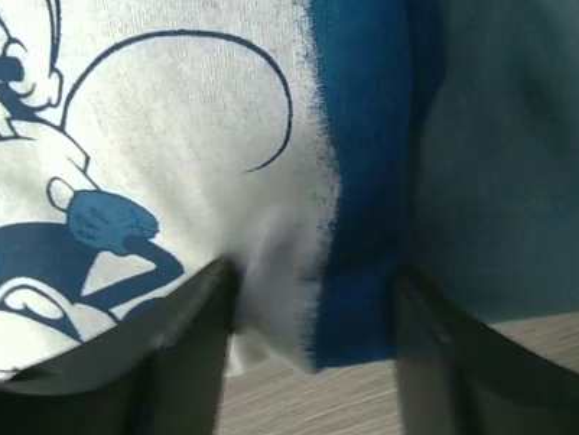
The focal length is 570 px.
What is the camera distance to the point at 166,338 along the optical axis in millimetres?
91

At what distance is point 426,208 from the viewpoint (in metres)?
0.127

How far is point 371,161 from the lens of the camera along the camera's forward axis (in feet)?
0.375

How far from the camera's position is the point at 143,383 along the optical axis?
0.077 m

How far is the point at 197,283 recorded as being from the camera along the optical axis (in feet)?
0.402

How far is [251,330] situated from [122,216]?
42mm

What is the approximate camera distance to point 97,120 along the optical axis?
12.5 centimetres

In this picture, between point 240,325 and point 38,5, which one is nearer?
point 38,5

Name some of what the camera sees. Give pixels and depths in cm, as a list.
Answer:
- slate-teal shirt (519, 119): 12.2 cm

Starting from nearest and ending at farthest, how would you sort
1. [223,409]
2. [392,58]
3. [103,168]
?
[392,58]
[103,168]
[223,409]

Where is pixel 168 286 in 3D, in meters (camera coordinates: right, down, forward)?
(-0.030, 0.017, 0.141)

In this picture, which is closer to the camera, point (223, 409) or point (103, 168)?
point (103, 168)

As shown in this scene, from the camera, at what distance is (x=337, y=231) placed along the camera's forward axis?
4.87 inches

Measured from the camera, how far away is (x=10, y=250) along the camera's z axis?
143 mm

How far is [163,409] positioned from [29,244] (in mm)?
75

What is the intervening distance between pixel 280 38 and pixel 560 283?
83 millimetres

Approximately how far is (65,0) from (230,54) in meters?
0.039

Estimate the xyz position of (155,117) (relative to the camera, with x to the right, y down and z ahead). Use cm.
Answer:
(-2.8, -2.1, 12.1)
